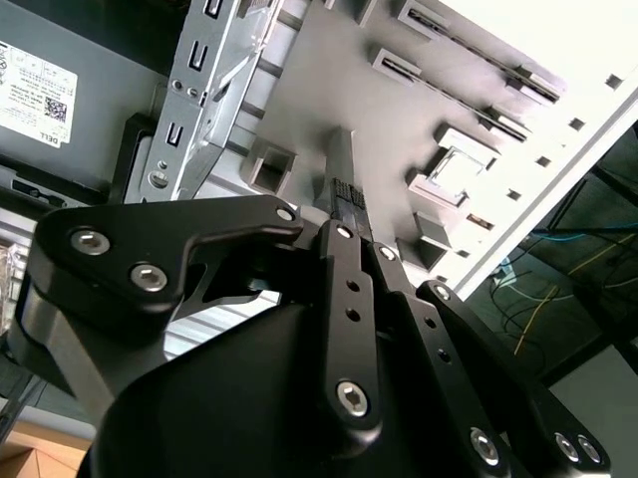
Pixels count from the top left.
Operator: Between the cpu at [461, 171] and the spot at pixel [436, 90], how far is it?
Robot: Around 3 in.
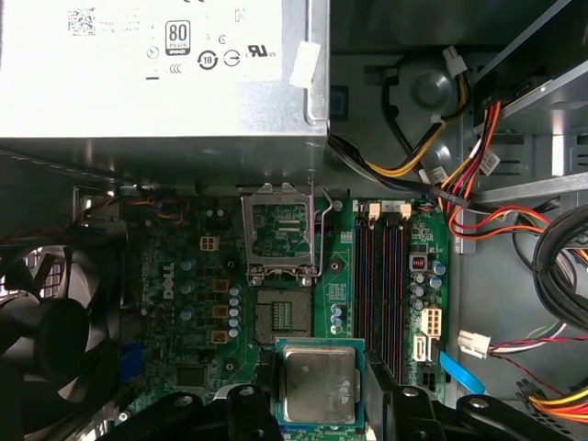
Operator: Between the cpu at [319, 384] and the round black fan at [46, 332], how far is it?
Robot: Around 5 in.
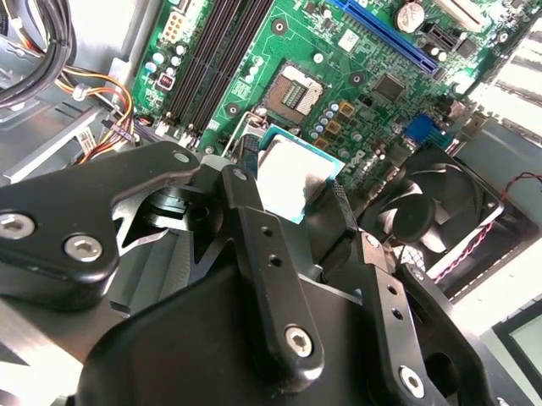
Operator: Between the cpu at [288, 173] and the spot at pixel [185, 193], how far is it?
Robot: Around 2 in.
